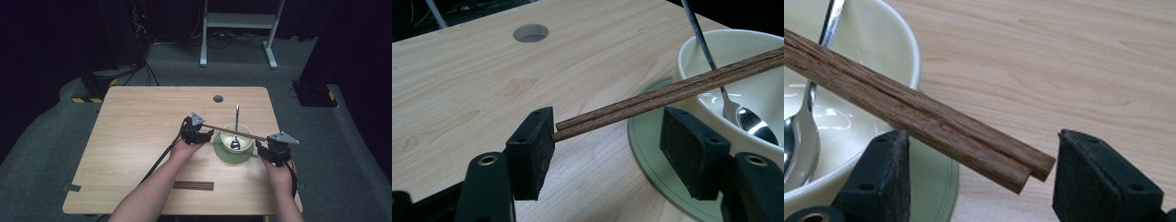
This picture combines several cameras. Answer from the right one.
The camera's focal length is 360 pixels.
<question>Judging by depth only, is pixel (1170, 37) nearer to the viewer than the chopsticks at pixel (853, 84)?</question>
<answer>No</answer>
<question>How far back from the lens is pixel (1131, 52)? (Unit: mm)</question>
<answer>Approx. 267 millimeters</answer>
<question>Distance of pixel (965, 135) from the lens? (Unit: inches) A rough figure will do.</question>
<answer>Approx. 4 inches</answer>
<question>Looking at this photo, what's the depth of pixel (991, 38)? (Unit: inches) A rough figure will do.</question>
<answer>Approx. 10 inches</answer>
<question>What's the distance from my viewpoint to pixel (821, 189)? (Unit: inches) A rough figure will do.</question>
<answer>Approx. 4 inches</answer>
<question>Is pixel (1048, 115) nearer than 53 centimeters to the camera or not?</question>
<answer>Yes</answer>
